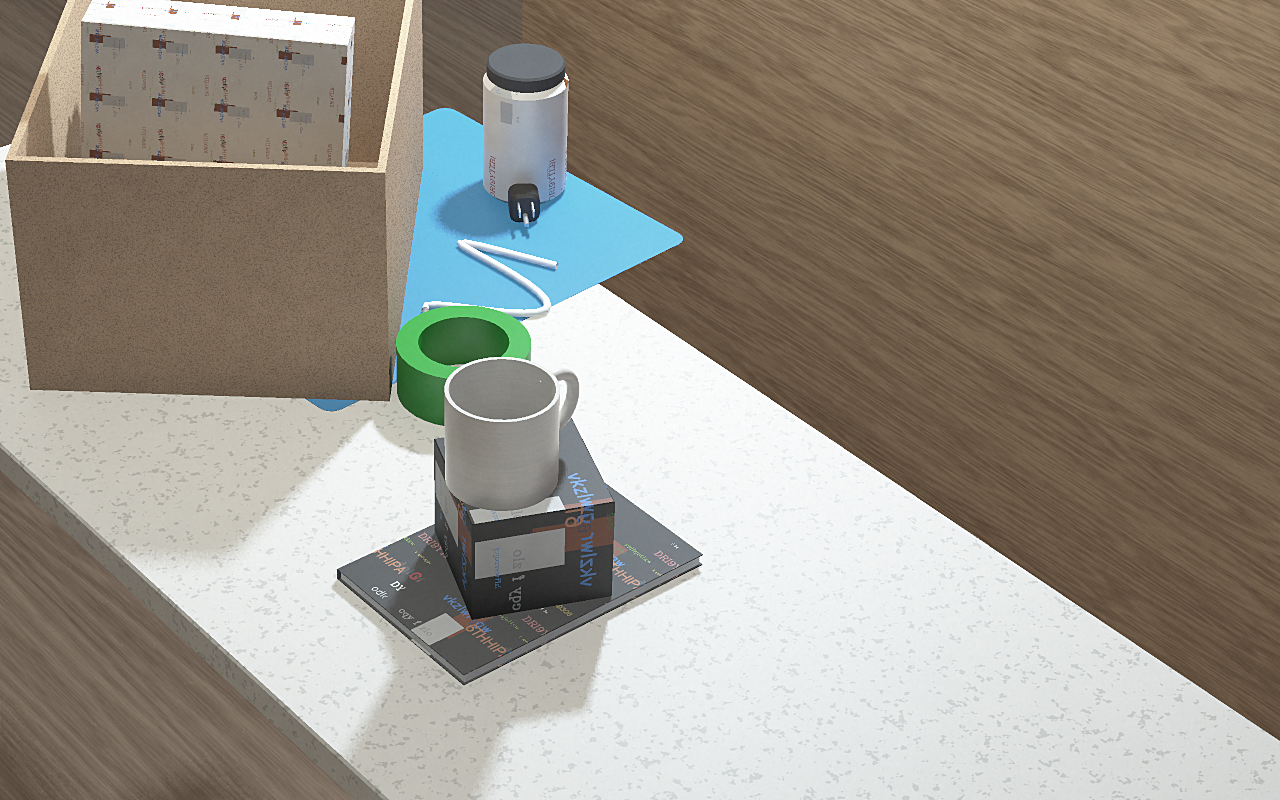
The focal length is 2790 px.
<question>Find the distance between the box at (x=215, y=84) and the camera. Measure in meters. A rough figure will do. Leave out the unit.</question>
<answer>2.3</answer>
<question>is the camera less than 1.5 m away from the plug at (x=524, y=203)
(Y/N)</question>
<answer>N</answer>
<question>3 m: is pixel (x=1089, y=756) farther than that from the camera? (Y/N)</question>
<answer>N</answer>
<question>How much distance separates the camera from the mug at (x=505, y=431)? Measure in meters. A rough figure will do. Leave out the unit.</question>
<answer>2.0</answer>
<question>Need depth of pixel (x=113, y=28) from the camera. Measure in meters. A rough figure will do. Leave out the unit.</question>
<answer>2.3</answer>
